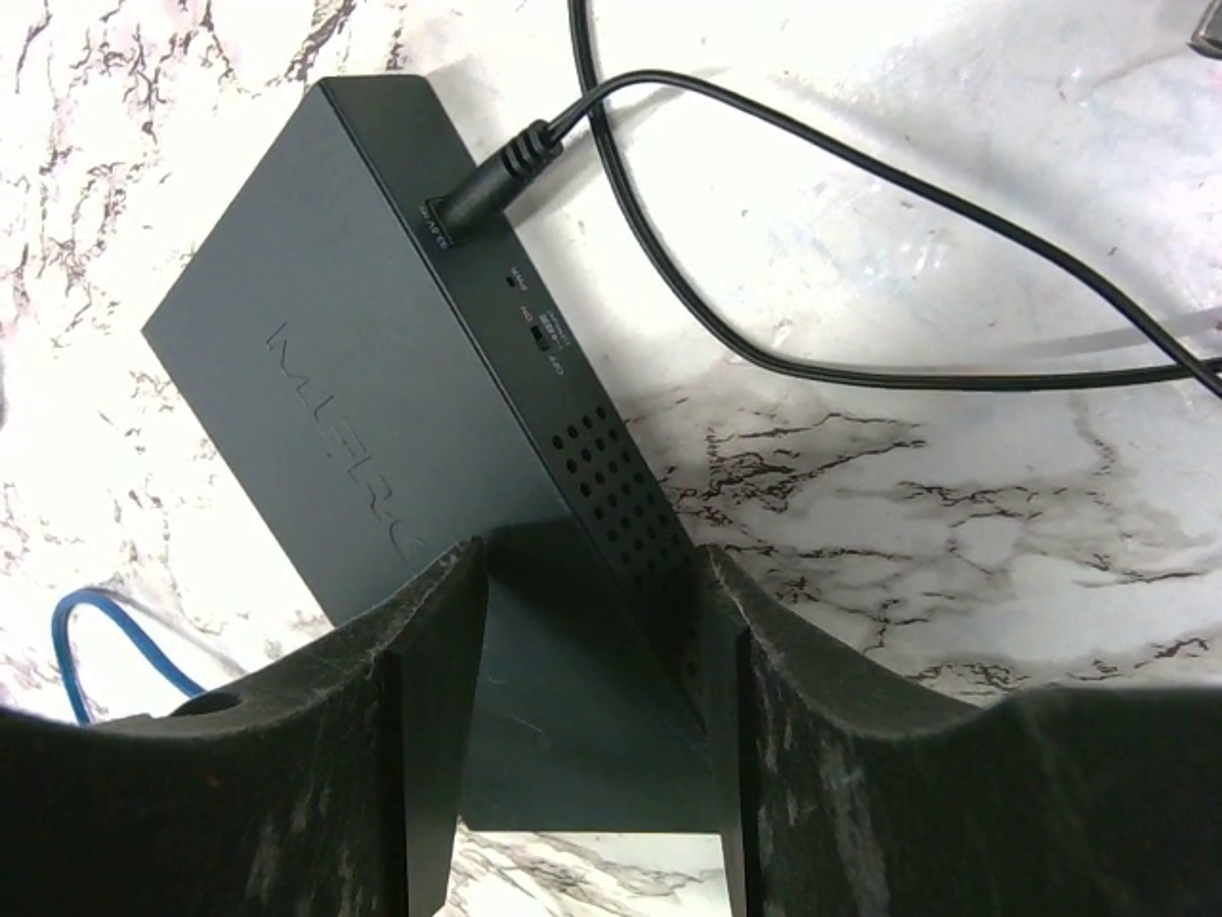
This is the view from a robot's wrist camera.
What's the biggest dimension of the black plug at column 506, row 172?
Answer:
2.5 centimetres
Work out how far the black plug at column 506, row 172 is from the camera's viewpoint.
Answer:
12.6 centimetres
